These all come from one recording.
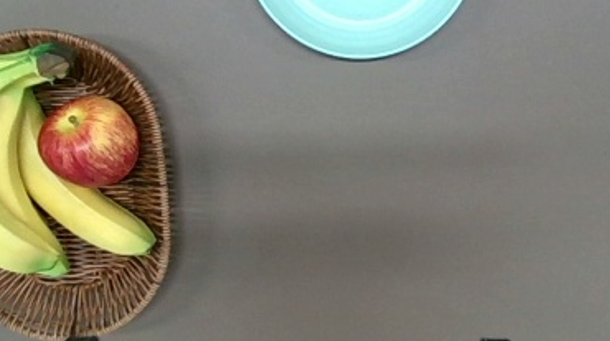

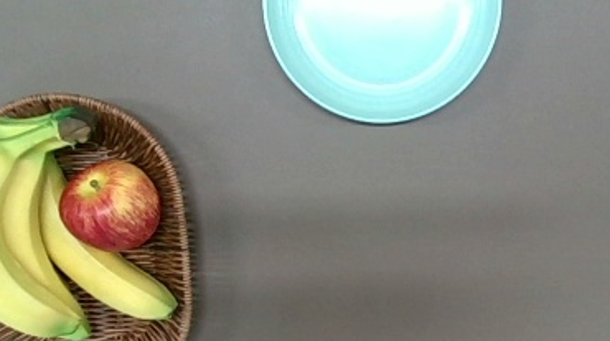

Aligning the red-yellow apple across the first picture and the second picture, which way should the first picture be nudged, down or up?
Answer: down
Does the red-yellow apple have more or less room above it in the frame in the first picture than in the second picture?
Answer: less
